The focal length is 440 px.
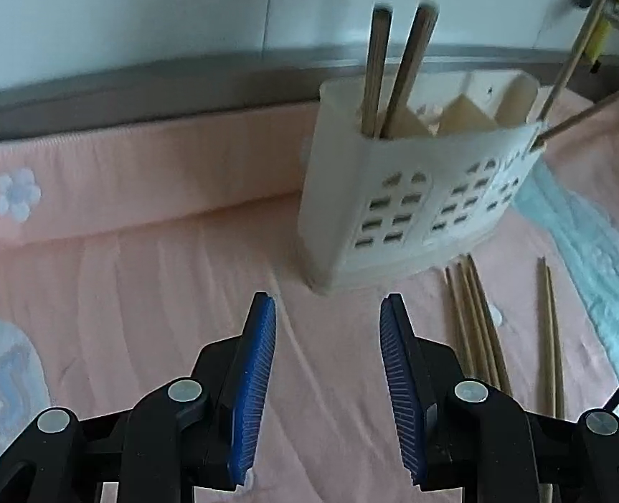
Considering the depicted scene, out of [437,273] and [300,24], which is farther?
[437,273]

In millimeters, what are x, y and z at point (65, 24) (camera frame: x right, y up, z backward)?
(-168, 146, -236)

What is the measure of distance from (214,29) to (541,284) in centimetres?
34.8

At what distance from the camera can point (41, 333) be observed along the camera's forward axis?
26.5 cm

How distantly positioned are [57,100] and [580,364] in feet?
1.473

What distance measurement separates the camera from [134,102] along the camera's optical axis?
282 mm

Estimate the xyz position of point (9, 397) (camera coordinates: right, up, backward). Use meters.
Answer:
(-0.198, -0.103, -0.234)

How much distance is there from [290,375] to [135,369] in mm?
102

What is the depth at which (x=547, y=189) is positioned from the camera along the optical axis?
45.2cm

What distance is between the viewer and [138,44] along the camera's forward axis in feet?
0.895

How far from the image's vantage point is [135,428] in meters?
0.071

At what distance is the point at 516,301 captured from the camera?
13.62 inches

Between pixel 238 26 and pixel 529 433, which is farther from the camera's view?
pixel 238 26

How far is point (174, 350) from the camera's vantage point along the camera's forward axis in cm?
27.9

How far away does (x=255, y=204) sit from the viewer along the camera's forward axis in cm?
36.5

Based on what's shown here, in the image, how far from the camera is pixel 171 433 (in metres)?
0.071

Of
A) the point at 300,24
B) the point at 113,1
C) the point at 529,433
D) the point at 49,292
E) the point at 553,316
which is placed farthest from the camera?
the point at 553,316

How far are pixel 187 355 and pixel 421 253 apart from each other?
18.6cm

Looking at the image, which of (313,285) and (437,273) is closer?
(313,285)

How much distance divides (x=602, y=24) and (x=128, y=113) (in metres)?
0.563

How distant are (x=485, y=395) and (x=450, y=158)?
195 millimetres

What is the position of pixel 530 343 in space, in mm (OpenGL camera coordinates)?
(176, -79, -321)

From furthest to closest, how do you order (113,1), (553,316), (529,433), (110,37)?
(553,316) > (110,37) > (113,1) > (529,433)
